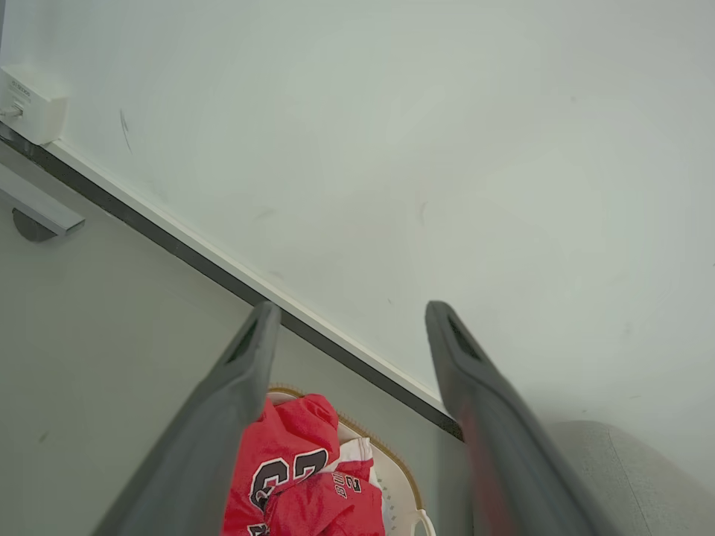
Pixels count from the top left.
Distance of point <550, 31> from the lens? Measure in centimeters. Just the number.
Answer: 45.6
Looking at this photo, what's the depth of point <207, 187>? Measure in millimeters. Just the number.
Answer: 628
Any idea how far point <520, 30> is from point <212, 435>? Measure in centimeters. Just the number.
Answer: 56.1
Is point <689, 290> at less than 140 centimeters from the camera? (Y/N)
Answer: Y.
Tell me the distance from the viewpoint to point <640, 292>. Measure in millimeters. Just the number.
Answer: 610
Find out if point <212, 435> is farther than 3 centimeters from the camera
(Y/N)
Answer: Y.
